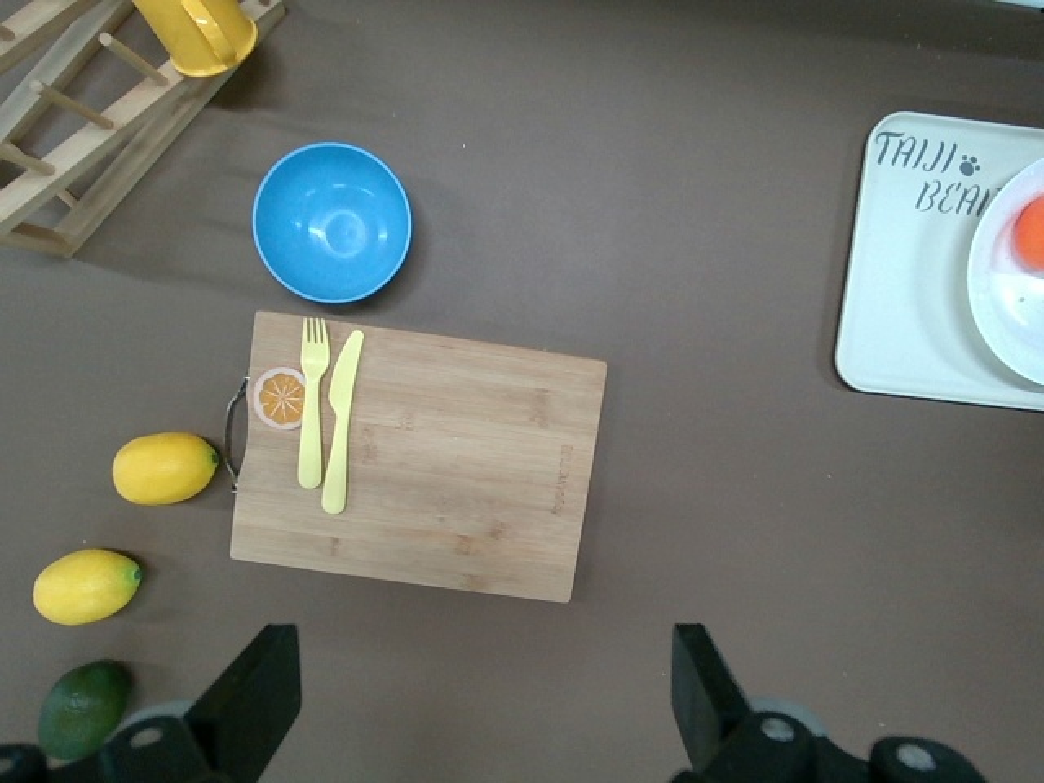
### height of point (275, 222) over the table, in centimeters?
about 3.6 cm

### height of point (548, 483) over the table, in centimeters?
about 1.5 cm

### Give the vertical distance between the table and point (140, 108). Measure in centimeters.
about 6.0 cm

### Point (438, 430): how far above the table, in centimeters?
about 1.5 cm

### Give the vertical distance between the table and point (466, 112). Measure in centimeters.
about 0.0 cm

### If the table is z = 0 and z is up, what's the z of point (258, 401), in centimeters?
about 1.7 cm

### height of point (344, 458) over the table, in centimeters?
about 1.8 cm

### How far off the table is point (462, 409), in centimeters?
about 1.5 cm

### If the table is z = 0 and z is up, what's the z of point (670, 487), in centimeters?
about 0.0 cm

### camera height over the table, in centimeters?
about 60.5 cm

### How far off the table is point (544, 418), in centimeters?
about 1.5 cm

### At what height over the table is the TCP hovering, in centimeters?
about 44.6 cm

